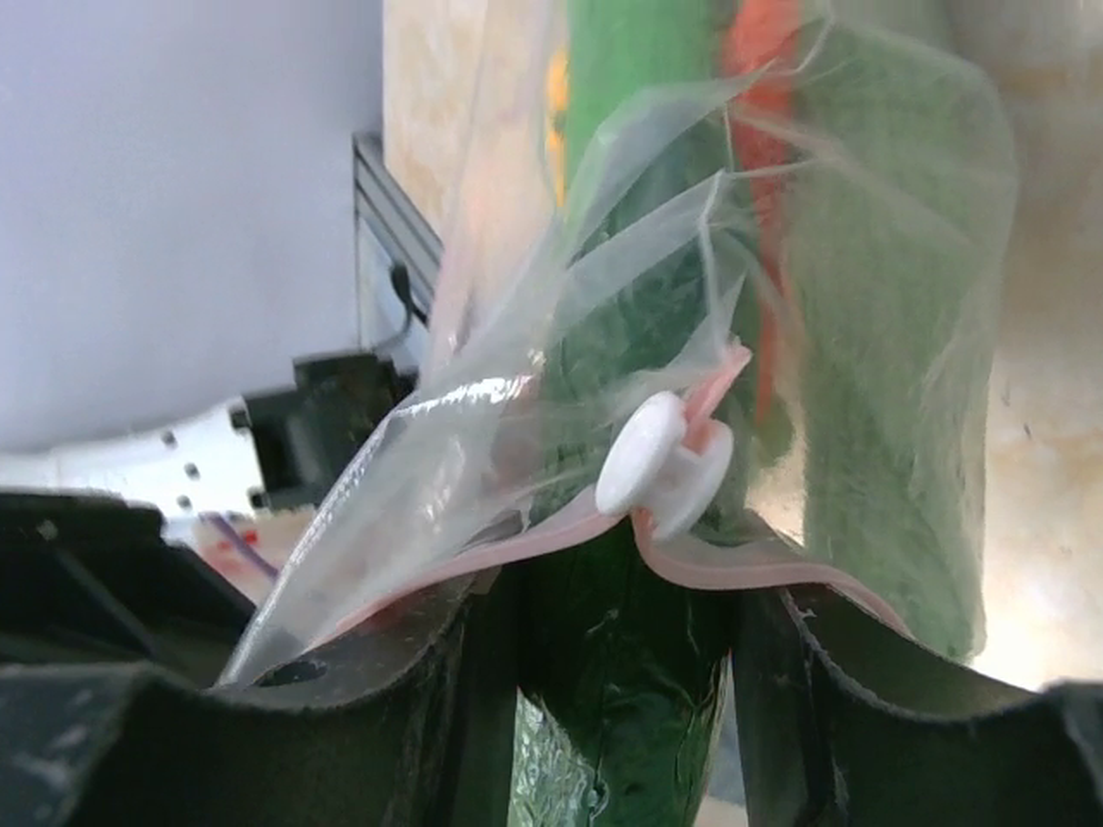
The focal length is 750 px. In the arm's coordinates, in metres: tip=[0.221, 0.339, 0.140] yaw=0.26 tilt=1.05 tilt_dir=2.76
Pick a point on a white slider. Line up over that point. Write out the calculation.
White slider: pixel (660, 478)
Spot straight below the gripper: (976, 412)
Offset right in the picture ≈ 0.033 m (measured in the arm's xy plane; from this camera angle, the point appears left of the landing spot)
Offset up in the picture ≈ 0.025 m (measured in the arm's xy plane; from this camera angle, the point appears below the landing spot)
Picture right, in the arm's axes = (cos(yaw), sin(yaw)) = (cos(0.26), sin(0.26)) = (0.966, 0.257)
Picture up, in the arm's axes = (-sin(yaw), cos(yaw)) = (-0.257, 0.966)
Move = offset right × picture right + offset up × picture up = 0.033 × (0.966, 0.257) + 0.025 × (-0.257, 0.966) = (0.025, 0.033) m
New position = tip + move = (0.221, 0.339) + (0.025, 0.033) = (0.246, 0.372) m
Length of the move = √(0.025² + 0.033²) = 0.041 m
Lined up before moving (within 0.02 m)? 0.041 ≥ 0.02, so no
